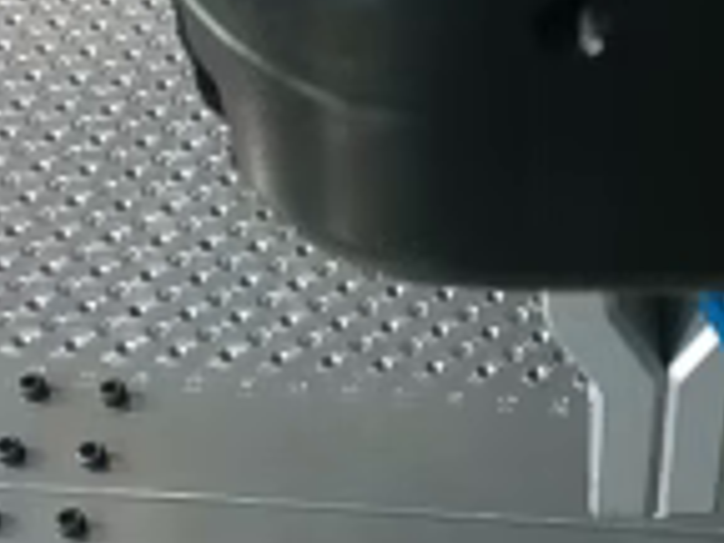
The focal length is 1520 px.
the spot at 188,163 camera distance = 27 inches.
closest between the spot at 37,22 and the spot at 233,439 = The spot at 233,439.
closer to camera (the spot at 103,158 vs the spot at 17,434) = The spot at 17,434.
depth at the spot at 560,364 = 23 inches.
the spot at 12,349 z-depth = 24 inches.
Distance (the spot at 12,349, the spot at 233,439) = 4 inches.
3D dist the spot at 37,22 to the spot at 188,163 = 5 inches.
